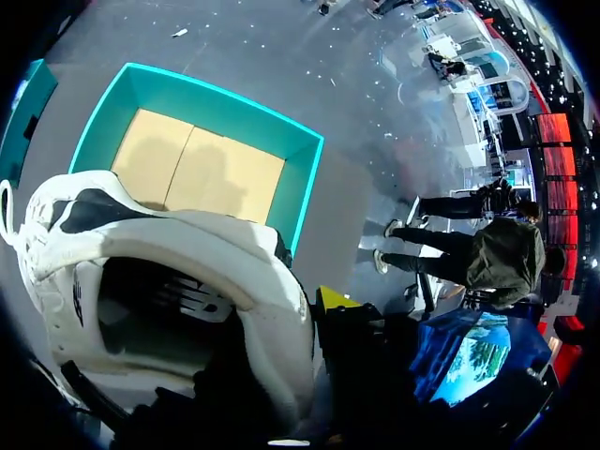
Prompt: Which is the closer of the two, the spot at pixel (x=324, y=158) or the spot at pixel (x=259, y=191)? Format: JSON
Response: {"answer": "spot at pixel (x=259, y=191)"}

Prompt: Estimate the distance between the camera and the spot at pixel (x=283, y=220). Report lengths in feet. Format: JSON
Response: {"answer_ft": 1.1}

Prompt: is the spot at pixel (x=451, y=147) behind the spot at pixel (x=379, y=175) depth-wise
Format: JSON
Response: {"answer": true}

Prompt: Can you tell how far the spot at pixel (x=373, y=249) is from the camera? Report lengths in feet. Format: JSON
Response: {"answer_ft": 5.6}

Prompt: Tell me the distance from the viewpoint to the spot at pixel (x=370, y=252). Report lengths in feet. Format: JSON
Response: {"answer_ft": 5.6}

